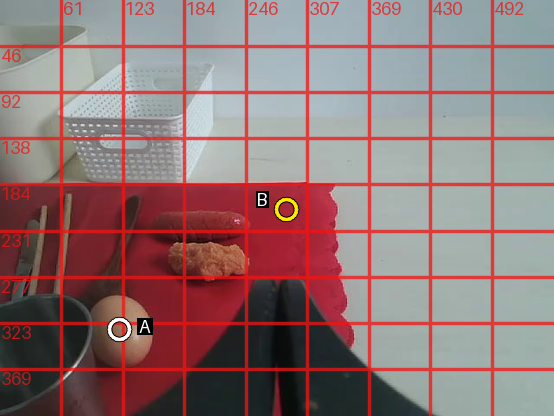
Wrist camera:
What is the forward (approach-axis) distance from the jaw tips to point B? Roughly 316 millimeters.
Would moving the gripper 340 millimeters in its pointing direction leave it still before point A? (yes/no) No.
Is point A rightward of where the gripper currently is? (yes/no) No.
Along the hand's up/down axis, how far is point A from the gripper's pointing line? Down: 115 millimeters.
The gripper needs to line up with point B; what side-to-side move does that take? Right: 14 millimeters.
